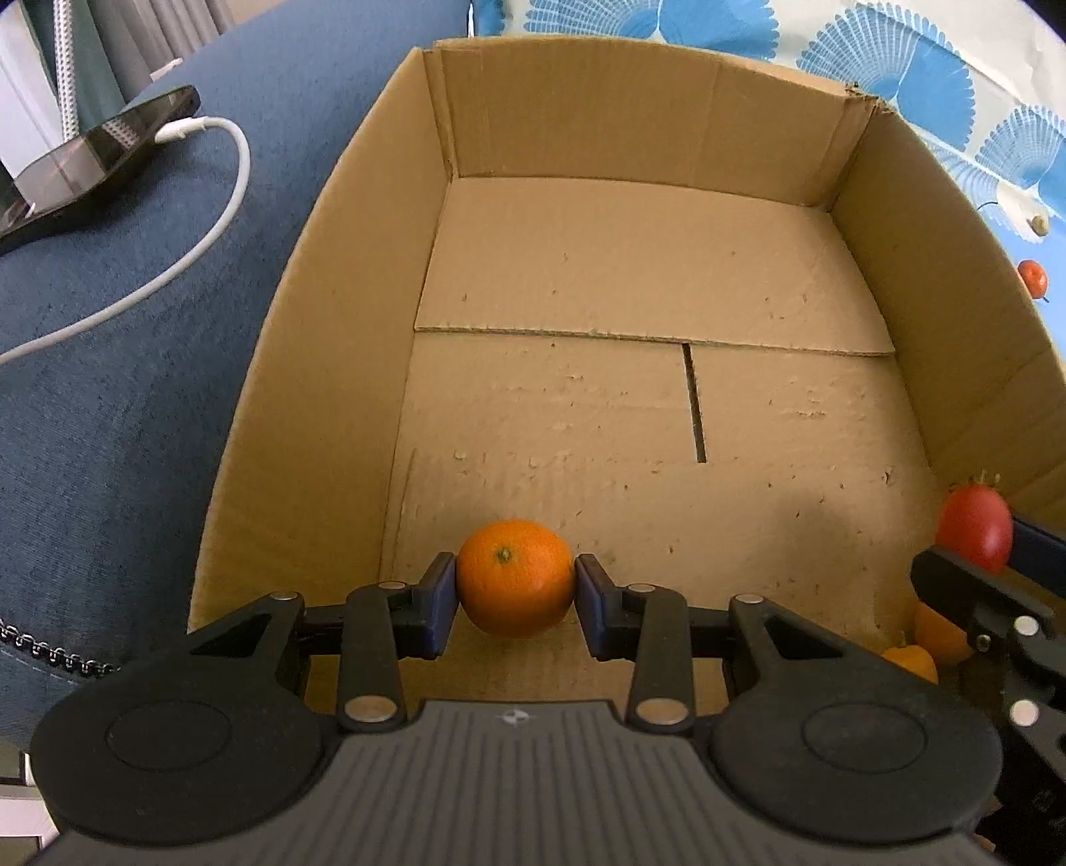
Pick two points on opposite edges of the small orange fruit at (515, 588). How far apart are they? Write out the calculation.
Real size ~ 3.5 cm
Opposite edges: (515, 519), (515, 637)
Apparent size = 637 - 519 = 118 px
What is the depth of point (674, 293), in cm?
24.5
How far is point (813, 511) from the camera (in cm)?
19.3
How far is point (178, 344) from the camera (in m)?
0.137
